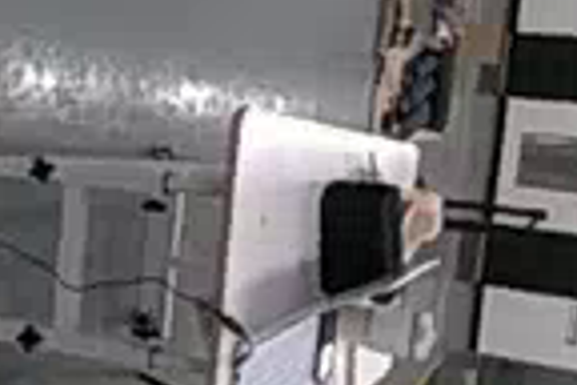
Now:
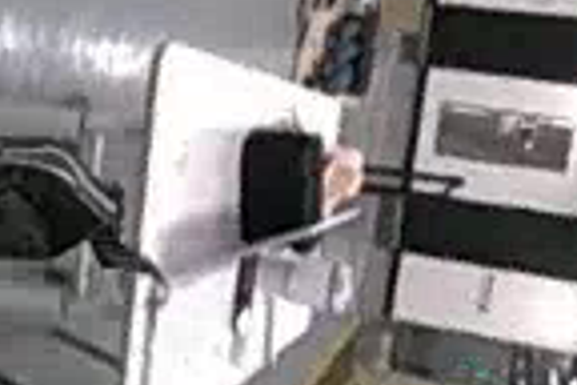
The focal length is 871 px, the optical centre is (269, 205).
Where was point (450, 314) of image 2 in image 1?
[538, 349]
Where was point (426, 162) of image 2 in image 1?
[509, 194]
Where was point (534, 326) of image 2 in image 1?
out of view
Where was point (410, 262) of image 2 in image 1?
[493, 296]
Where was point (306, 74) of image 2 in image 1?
[383, 111]
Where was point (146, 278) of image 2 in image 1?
[229, 333]
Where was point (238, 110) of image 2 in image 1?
[316, 163]
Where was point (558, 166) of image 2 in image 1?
out of view
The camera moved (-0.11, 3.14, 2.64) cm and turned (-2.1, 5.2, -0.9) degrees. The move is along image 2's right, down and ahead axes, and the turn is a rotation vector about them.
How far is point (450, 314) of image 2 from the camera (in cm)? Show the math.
Match in image 1: (538, 349)
Lens distortion: small
With the camera's turn undone = (538, 349) rotated by (2.1, -5.2, 0.9) degrees = (450, 317)
Shift in y = 317 − 314 = 3 px, too small to triangulate
Depth by eye ≈ 1019.1 cm
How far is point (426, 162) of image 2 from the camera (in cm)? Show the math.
Match in image 1: (509, 194)
Lens distortion: small
With the camera's turn undone = (509, 194) rotated by (2.1, -5.2, 0.9) degrees = (426, 166)
Shift in y = 166 − 162 = 4 px, too small to triangulate
Depth by eye ≈ 1012.4 cm
